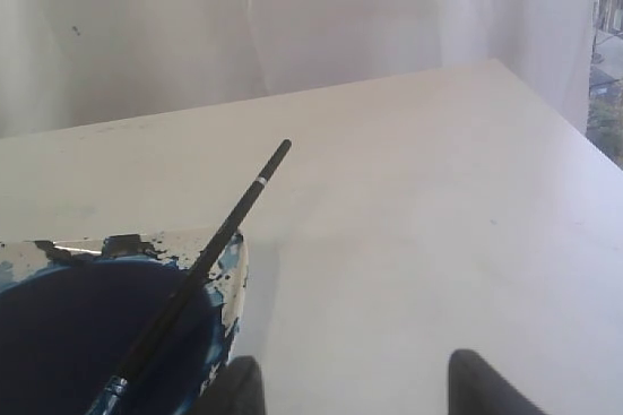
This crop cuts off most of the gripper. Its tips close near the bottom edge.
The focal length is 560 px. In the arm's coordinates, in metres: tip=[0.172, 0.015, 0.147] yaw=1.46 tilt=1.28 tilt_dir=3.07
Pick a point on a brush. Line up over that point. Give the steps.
Brush: at (170, 305)
Spot straight below the gripper: below the image
Offset right in the image ≈ -0.132 m
Offset up in the image ≈ 0.203 m
Image right, in the arm's axes = (cos(yaw), sin(yaw)) = (cos(1.46), sin(1.46)) = (0.111, 0.994)
Image up, in the arm's axes = (-sin(yaw), cos(yaw)) = (-0.994, 0.111)
Move = offset right × image right + offset up × image up = -0.132 × (0.111, 0.994) + 0.203 × (-0.994, 0.111) = (-0.216, -0.109) m
New position = tip + move = (0.172, 0.015) + (-0.216, -0.109) = (-0.044, -0.094) m
Length of the move = √((-0.216)² + (-0.109)²) = 0.242 m
Lined up already (within 0.02 m)? 0.242 ≥ 0.02, so no
